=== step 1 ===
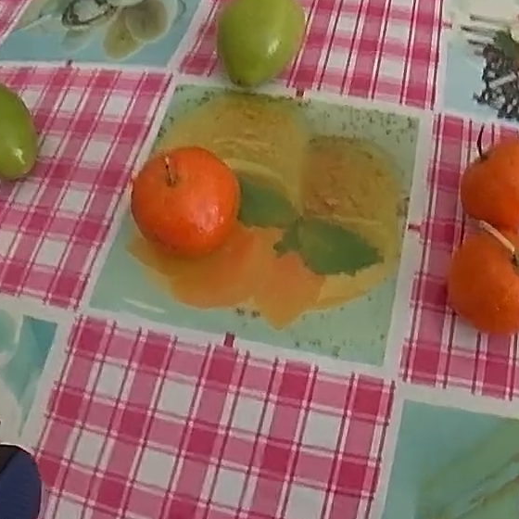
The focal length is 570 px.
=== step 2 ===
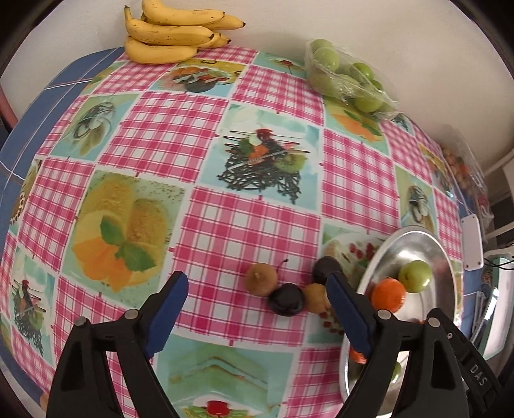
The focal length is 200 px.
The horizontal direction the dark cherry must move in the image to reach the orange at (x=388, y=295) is right.
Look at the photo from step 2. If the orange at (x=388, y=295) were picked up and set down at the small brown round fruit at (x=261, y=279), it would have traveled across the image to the left.
